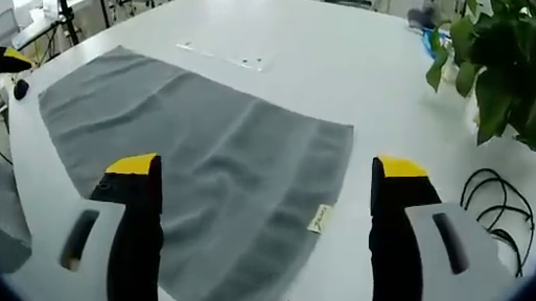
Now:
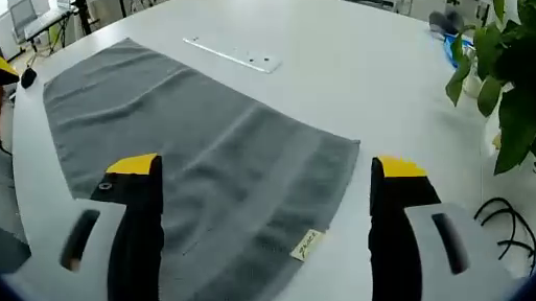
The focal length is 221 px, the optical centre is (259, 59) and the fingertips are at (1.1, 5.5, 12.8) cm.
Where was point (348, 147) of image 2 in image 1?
[344, 131]
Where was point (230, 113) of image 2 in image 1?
[233, 109]
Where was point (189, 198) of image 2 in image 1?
[207, 188]
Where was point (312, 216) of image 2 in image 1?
[321, 193]
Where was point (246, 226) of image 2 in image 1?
[263, 208]
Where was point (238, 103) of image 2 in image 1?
[240, 100]
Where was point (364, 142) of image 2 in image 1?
[357, 126]
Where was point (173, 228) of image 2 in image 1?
[196, 217]
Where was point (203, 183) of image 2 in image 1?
[218, 173]
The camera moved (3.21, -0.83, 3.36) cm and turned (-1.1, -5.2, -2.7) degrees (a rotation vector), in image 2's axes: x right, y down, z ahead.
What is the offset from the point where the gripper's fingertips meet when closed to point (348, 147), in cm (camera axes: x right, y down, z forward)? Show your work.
In image 1: (344, 131)
Lens distortion: too large to triangulate
Depth by eye ≈ 27.7 cm
Right of the camera ≈ 12.6 cm
Down from the camera ≈ 12.4 cm
From the fingertips = (right, down, depth) - fingertips = (12.6, 12.4, 27.7) - (1.1, 5.5, 12.8) = (11.5, 6.9, 14.9) cm
Is that point where the fingertips would close? no
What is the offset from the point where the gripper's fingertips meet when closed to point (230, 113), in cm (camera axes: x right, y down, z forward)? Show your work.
In image 1: (233, 109)
Lens distortion: small
Without the rotation = (233, 109) rotated by (1.1, 5.2, 2.7) degrees = (251, 103)
Disparity in x = 251 - 230 = 21 px
Pixels from centre = 251 - 259 = -8 px
Depth = (focal length * move right - pixels from centre * move ahead) / disparity = (221 * 3.21 - (-8) * 3.36) / 21 = (709.41 - (-26.88)) / 21 = 736.29 / 21 = 35.1 cm
Right of the camera ≈ -4.7 cm
Down from the camera ≈ 8.7 cm
From the fingertips = (right, down, depth) - fingertips = (-4.7, 8.7, 35.1) - (1.1, 5.5, 12.8) = (-5.8, 3.2, 22.3) cm
Is that point where the fingertips would close? no
